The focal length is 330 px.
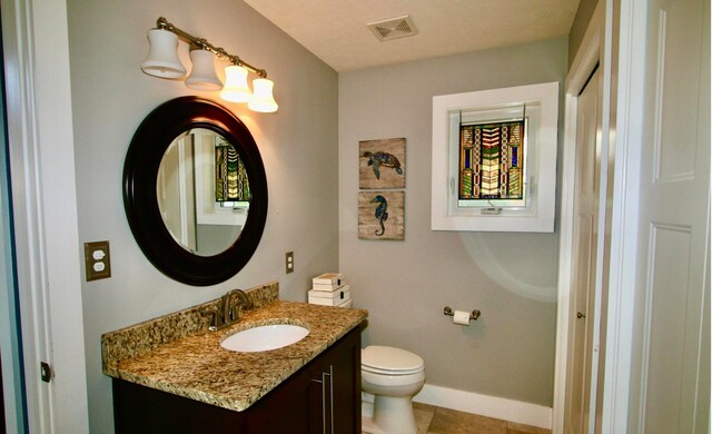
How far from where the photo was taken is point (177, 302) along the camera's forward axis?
4.48ft

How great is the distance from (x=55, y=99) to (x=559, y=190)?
2425 millimetres

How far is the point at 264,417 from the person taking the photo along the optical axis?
1.02 m

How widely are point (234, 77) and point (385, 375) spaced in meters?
1.80

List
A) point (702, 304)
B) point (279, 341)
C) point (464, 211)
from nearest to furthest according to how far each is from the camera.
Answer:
point (702, 304), point (279, 341), point (464, 211)

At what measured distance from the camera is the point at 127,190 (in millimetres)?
1176

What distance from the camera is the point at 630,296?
38.0 inches

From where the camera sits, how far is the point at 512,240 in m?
2.21

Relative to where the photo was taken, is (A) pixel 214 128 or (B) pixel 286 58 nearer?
(A) pixel 214 128

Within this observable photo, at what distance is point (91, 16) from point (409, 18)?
1.46 m

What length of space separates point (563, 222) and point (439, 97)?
114cm

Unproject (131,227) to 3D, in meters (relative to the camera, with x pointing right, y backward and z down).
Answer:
(-0.81, -1.20, 0.04)

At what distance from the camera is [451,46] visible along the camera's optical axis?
217 centimetres

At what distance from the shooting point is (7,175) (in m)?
0.98

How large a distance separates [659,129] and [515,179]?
4.62ft

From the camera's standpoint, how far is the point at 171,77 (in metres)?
1.18

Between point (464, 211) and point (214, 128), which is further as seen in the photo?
point (464, 211)

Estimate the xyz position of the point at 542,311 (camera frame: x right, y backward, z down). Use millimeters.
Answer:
(1218, -2160, 614)

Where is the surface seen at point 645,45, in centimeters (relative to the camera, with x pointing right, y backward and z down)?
(80, -92, -48)

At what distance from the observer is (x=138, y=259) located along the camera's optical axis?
48.4 inches

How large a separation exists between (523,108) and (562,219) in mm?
769

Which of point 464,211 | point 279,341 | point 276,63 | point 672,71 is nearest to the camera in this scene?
point 672,71

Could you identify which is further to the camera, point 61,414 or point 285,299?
point 285,299
